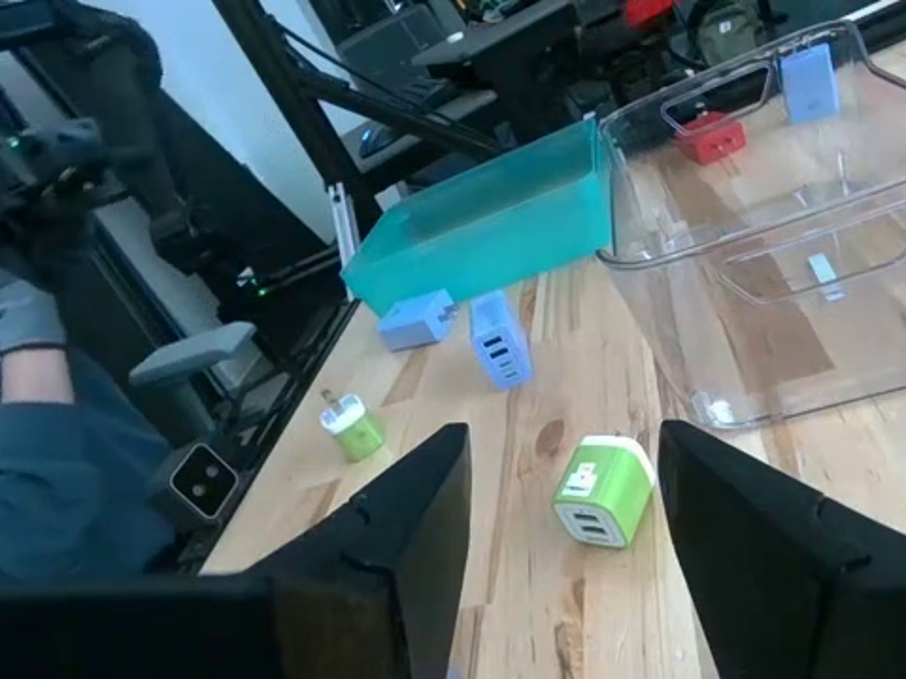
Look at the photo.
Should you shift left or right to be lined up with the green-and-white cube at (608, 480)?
right

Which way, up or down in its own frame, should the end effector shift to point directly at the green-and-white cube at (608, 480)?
Down.

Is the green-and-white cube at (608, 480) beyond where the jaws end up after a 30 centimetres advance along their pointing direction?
Nope.

